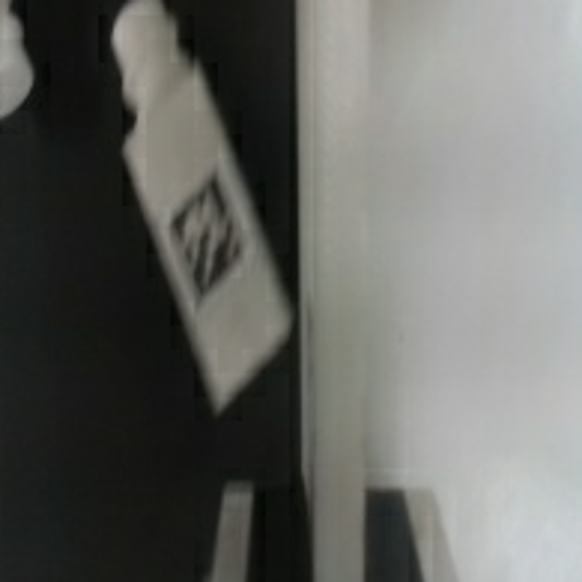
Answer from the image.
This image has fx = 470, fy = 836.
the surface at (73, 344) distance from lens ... 19.3 centimeters
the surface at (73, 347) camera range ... 19.3 centimeters
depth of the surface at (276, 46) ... 18.9 centimeters
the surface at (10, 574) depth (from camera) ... 19.4 centimeters
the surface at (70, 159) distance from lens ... 19.3 centimeters
